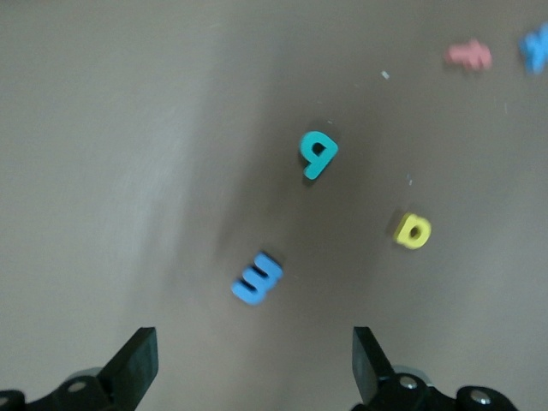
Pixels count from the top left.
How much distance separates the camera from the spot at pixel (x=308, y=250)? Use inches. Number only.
10.2
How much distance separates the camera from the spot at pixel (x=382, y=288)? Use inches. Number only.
10.8
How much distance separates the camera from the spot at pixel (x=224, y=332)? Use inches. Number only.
10.2
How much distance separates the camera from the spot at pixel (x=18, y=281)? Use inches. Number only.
9.1
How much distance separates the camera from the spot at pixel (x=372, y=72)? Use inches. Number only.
9.5
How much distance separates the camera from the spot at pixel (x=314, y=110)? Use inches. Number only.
9.5
